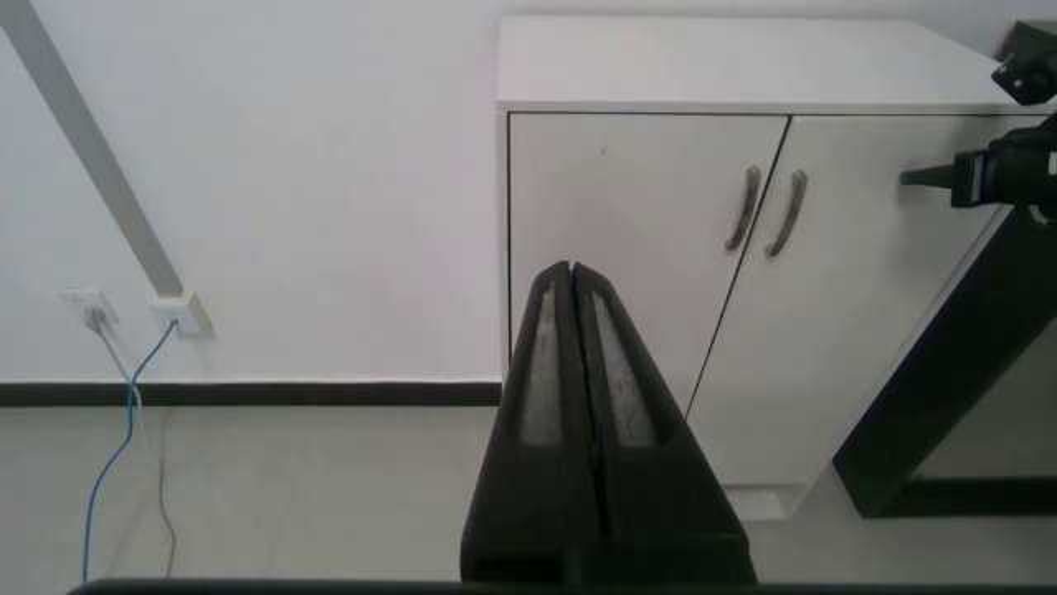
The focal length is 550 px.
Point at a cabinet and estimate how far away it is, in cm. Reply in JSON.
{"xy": [628, 197], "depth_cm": 55.5}
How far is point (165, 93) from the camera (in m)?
0.773
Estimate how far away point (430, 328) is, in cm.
109.5
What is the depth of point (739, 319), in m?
0.684
